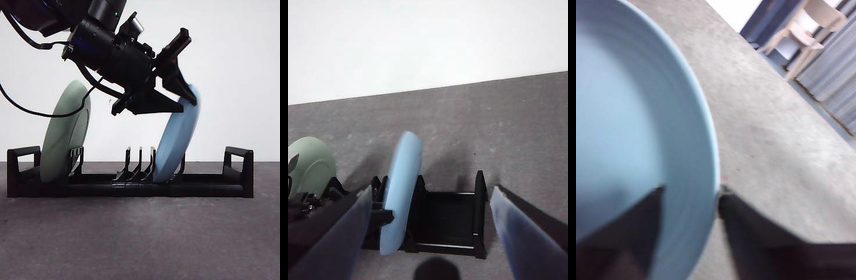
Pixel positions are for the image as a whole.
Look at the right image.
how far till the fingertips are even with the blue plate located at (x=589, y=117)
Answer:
about 2.0in
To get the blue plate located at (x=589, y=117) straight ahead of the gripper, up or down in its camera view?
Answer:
up
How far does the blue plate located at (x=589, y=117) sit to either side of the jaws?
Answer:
left: 2.6in
